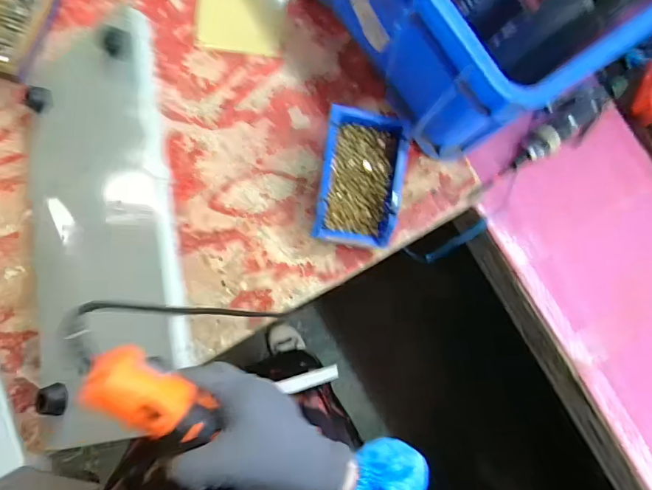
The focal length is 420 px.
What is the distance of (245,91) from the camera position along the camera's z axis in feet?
1.88

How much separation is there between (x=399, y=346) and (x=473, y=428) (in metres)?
0.32

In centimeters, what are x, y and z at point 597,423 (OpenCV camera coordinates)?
(40.7, 26.7, 62.8)

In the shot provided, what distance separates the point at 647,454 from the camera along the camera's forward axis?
0.60 m

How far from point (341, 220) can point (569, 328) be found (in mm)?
381

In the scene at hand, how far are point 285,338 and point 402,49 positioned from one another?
968 mm

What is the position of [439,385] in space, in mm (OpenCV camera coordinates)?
(336, 417, 1241)

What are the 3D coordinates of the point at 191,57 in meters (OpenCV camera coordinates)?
(-0.185, -0.257, 0.576)

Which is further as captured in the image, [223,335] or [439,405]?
[439,405]

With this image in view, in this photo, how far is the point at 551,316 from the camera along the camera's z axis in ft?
2.03

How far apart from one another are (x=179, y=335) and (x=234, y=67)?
384 mm

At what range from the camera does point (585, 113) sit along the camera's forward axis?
0.58 meters

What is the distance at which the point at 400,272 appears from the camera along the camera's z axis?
128.9 centimetres

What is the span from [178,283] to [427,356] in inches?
40.54

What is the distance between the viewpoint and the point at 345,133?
532mm

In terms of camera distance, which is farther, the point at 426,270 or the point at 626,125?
the point at 426,270

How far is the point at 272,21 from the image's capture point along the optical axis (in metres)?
0.65

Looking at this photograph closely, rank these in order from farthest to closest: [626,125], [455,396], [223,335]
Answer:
[455,396], [626,125], [223,335]

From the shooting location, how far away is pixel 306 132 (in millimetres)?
572

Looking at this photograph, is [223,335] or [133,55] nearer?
[133,55]

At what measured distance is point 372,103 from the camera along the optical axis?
23.53 inches

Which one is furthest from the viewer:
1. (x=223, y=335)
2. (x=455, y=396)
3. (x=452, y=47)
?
(x=455, y=396)

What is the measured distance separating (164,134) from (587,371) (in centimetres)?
68.9
